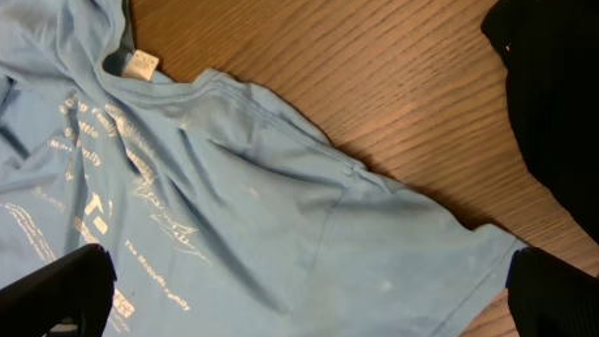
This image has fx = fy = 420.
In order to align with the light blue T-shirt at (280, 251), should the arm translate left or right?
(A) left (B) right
A
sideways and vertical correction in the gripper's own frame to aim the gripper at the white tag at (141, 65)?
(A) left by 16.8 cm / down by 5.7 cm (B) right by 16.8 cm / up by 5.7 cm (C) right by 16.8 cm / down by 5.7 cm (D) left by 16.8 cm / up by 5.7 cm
A
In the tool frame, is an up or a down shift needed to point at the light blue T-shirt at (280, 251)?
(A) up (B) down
B
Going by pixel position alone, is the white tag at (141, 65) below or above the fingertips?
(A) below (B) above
B
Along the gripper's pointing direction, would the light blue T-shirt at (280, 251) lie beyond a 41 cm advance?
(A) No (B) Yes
A
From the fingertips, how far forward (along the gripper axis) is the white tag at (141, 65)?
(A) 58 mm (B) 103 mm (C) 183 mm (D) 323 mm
D
